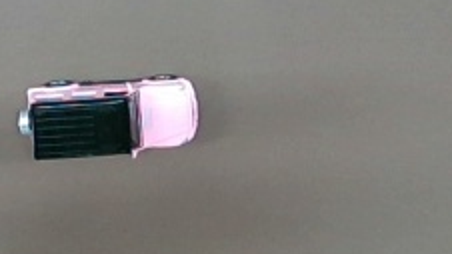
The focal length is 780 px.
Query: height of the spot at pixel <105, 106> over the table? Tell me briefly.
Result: It's 4.0 cm up.
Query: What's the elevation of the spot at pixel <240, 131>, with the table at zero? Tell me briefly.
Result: Its height is 0.0 cm.
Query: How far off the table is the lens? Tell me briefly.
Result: The camera is at 58.7 cm.
